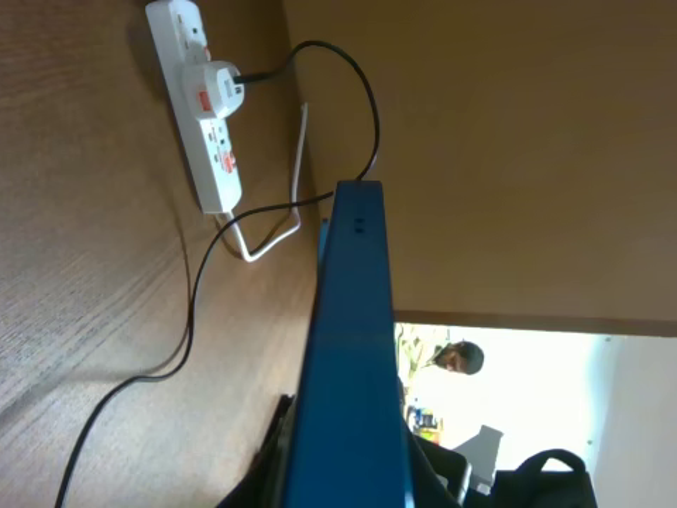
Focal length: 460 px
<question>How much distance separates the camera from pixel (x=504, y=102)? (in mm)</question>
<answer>727 mm</answer>
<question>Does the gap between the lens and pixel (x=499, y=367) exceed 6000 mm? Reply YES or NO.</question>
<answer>NO</answer>
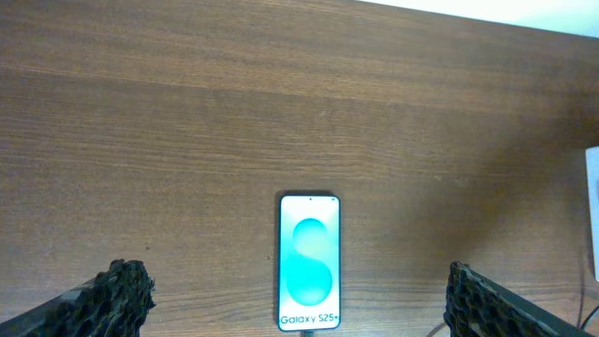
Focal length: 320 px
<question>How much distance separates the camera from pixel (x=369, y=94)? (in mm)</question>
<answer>431 mm</answer>
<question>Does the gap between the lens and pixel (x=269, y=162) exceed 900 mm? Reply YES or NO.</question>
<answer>NO</answer>
